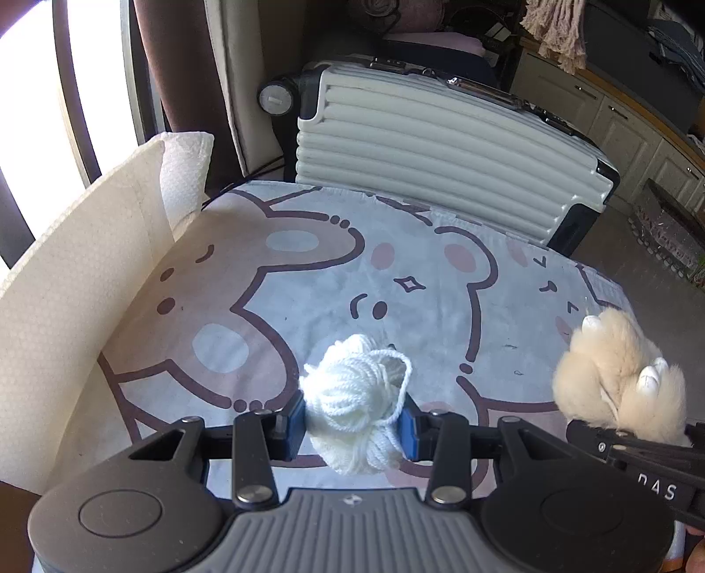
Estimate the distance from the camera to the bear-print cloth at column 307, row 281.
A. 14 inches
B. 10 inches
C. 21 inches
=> A. 14 inches
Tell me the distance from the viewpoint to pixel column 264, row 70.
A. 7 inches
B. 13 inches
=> B. 13 inches
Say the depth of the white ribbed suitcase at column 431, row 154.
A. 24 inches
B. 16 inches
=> B. 16 inches
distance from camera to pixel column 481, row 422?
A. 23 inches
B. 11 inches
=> B. 11 inches
